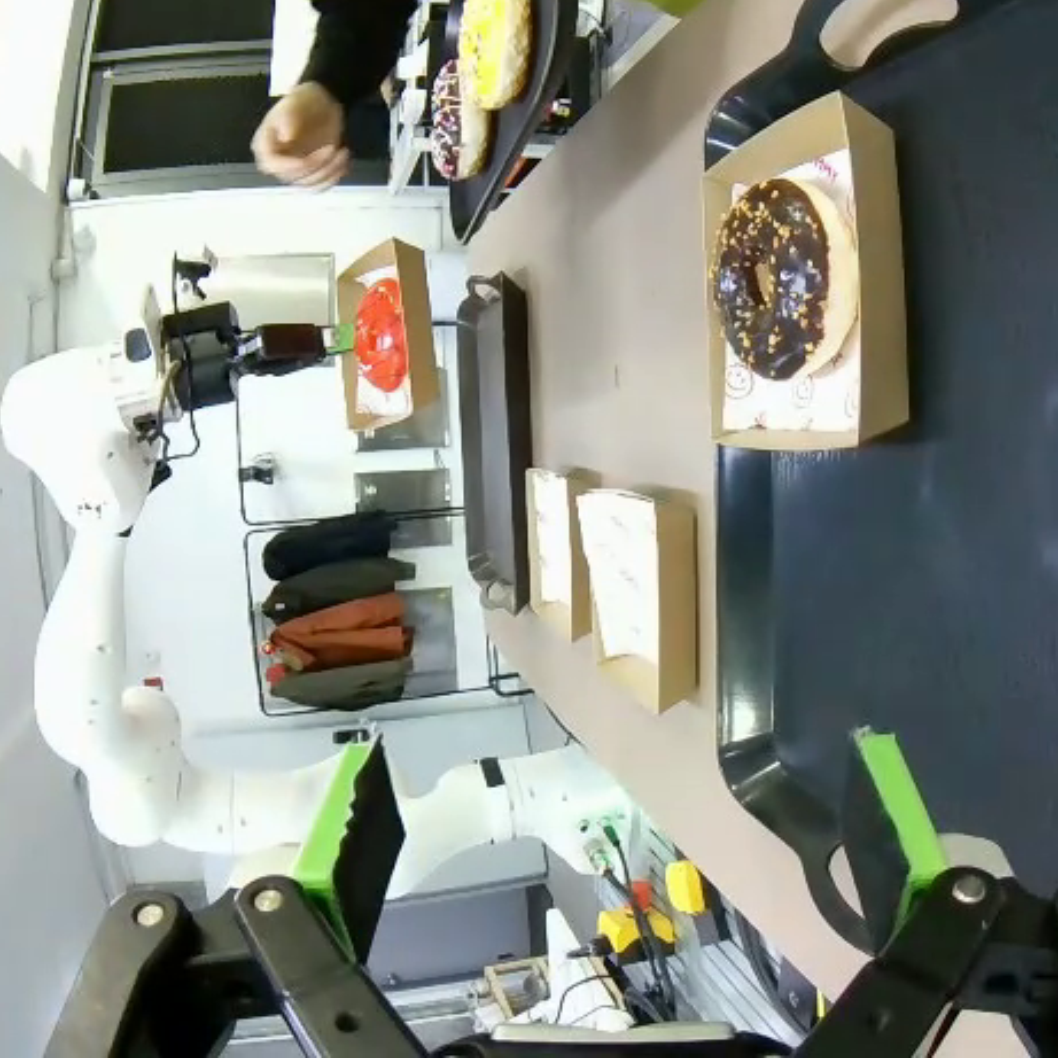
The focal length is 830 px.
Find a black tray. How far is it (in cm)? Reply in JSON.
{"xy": [981, 586], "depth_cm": 29.7}
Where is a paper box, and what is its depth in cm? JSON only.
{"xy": [666, 609], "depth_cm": 53.6}
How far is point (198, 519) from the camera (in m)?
4.161
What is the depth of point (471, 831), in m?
1.049
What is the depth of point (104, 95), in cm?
389.1
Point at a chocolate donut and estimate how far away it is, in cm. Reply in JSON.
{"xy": [783, 276], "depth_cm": 34.6}
